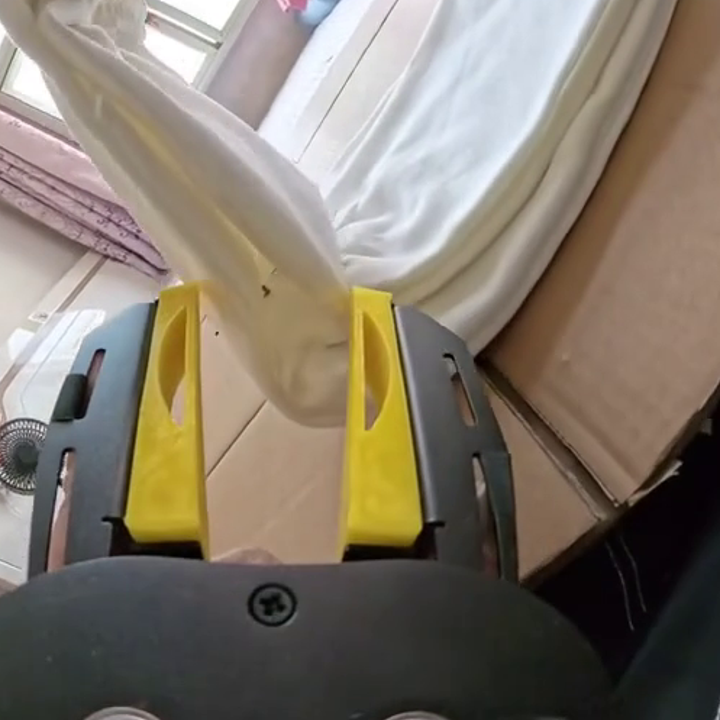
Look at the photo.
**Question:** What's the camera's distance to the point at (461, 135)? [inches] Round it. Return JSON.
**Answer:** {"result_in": 13}

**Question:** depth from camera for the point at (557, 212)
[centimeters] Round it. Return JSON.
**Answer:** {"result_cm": 24}

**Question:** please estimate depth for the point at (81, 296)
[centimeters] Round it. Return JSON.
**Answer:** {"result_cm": 262}

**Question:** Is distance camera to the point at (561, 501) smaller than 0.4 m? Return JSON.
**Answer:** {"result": true}

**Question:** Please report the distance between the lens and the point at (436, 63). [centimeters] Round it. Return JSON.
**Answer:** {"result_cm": 40}

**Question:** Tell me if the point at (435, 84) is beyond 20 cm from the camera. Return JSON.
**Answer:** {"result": true}

